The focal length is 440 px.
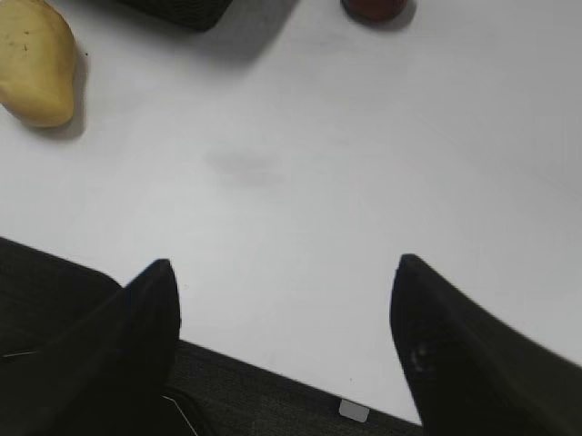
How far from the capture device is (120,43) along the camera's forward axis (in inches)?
14.80

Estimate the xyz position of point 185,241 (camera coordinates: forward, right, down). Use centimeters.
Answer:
(31.1, -7.5, 2.8)

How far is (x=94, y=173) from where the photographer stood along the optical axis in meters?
0.329

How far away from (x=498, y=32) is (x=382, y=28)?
0.100 m

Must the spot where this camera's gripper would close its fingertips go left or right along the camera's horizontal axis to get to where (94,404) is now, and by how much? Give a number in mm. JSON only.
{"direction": "left", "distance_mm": 31}

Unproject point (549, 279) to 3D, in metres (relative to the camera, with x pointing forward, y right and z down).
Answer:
(0.304, 0.173, 0.053)

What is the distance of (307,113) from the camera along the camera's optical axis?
0.354 m

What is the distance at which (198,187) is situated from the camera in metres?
0.327

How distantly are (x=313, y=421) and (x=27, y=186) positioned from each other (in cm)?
86.9

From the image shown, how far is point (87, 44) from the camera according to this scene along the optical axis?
1.229 feet

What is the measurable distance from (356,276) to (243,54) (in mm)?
206

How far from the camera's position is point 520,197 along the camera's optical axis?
0.328m

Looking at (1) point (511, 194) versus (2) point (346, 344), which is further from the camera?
(1) point (511, 194)

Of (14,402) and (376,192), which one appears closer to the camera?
(14,402)

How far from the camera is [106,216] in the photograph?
0.317 meters

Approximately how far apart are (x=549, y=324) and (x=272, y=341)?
0.591 ft

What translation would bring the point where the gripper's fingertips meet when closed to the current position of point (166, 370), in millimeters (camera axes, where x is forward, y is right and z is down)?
(-10, -30, 16)

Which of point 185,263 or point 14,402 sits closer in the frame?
point 14,402

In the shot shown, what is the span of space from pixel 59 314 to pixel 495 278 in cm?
103.5

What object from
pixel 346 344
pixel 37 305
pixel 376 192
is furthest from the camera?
pixel 37 305

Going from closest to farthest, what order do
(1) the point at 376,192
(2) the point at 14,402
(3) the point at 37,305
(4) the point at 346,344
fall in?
(2) the point at 14,402 < (4) the point at 346,344 < (1) the point at 376,192 < (3) the point at 37,305

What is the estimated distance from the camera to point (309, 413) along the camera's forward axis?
3.283 feet

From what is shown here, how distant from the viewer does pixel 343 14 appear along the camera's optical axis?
394 mm

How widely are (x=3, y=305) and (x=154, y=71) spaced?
0.962 meters

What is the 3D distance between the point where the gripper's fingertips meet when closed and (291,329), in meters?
0.177

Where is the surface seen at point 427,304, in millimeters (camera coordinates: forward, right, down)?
(95, 29, 22)

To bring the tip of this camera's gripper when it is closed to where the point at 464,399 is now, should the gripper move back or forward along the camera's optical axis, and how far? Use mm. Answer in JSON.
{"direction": "back", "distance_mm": 42}
